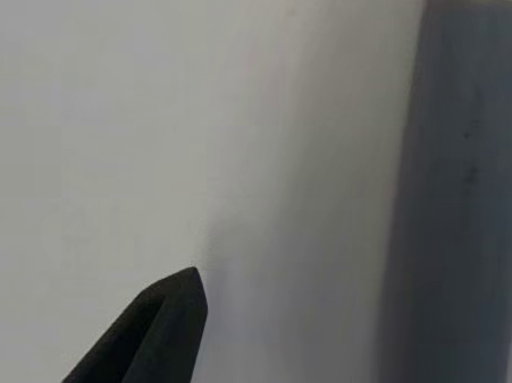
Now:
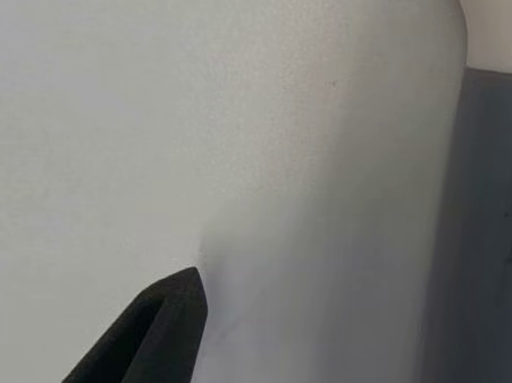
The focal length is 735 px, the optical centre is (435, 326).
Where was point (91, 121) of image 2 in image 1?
[50, 55]
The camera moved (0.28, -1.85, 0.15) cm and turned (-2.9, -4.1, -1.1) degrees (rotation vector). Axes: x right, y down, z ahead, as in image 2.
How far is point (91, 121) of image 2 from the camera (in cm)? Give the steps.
Match in image 1: (50, 55)
Lens distortion: small
Without the rotation = (50, 55) rotated by (2.9, 4.1, 1.1) degrees = (113, 15)
Parallax in y = 15 - 121 = -106 px
Pixels from centre = 15 - 326 = -311 px
Depth = (focal length * move down - pixels from centre * move ahead) / parallax = (735 * (-1.85) - (-311) * 0.15) / (-106) = (-1359.75 - (-46.65)) / (-106) = -1313.1 / (-106) = 12.4 cm
